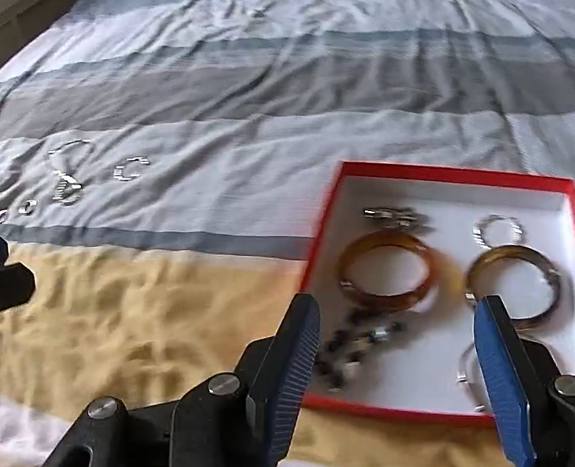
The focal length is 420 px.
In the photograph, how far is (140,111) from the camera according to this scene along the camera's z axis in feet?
1.84

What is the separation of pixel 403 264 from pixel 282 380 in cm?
25.1

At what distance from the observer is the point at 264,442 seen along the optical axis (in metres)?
0.07

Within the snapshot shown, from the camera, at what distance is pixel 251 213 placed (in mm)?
390

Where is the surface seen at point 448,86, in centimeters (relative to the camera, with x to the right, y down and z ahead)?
(19.4, -18.3, 46.7)

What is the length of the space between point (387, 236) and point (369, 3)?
0.61 meters

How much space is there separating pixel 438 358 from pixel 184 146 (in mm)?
365

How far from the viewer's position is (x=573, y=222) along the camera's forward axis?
0.901ft

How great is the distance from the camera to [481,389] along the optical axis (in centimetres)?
24.2

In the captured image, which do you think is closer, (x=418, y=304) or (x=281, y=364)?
(x=281, y=364)

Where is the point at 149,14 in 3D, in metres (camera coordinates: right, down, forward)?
(-0.384, -0.531, 0.928)

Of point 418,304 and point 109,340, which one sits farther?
point 109,340

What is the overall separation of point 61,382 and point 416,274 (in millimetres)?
307

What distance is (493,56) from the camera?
1.666 ft

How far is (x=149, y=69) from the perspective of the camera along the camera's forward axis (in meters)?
0.66

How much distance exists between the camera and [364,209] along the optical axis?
0.35 m

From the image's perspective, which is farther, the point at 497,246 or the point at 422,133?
the point at 422,133

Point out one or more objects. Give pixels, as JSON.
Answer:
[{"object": "brown bangle", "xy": [514, 279]}, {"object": "amber bangle", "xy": [388, 272]}, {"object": "small silver bracelet", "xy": [498, 226]}]
